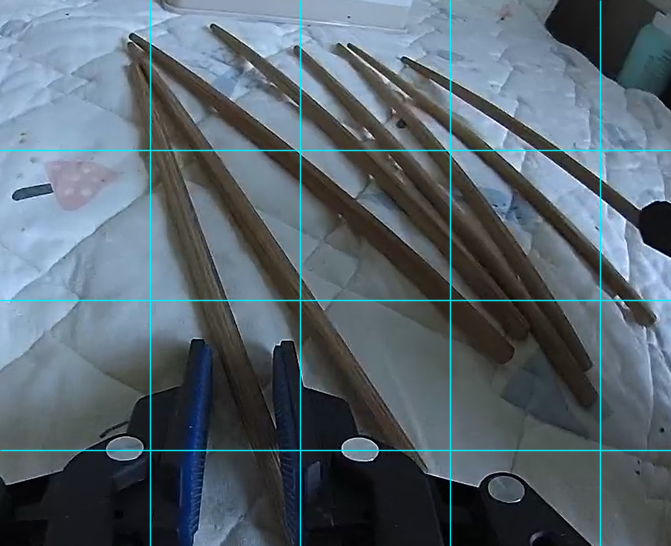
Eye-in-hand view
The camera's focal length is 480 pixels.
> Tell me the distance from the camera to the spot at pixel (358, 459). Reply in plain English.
It's about 7.7 centimeters away.
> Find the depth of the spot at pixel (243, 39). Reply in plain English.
26.1 centimeters, roughly.
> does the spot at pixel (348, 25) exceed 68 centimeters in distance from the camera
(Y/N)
N
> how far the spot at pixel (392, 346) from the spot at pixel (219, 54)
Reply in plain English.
Just about 18.7 centimeters.
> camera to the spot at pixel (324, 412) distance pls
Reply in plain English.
Roughly 9.3 centimeters from the viewpoint.
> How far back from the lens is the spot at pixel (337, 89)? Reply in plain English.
That's 23.9 centimeters.
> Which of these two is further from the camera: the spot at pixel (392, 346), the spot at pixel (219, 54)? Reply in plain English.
The spot at pixel (219, 54), it's more distant.
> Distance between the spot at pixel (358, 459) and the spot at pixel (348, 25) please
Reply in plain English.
Straight line: 32.3 centimeters.
